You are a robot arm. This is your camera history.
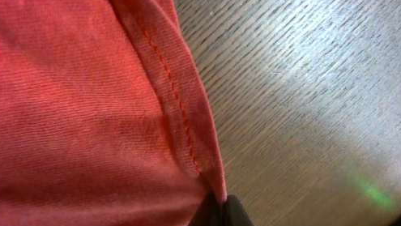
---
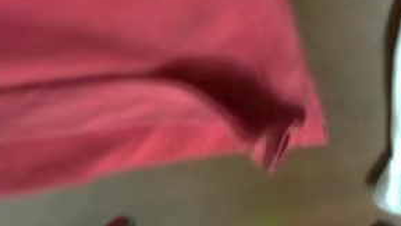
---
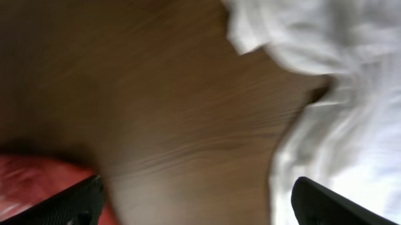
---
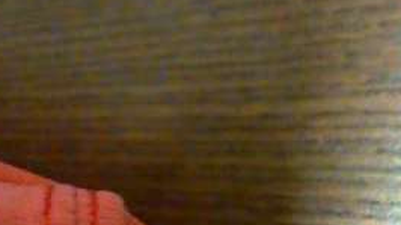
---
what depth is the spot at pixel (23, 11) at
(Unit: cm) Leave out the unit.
8.4

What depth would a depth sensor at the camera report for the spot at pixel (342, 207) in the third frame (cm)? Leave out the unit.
6.4

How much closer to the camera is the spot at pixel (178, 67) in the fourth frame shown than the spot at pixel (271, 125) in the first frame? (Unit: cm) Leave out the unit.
3.6

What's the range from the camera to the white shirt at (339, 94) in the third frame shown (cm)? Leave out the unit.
19.6

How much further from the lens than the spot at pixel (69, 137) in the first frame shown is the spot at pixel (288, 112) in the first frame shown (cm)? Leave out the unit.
2.6

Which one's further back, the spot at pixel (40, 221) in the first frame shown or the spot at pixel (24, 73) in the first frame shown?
spot at pixel (40, 221) in the first frame shown

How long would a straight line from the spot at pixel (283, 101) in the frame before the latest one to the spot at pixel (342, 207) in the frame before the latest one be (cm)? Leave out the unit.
17.3

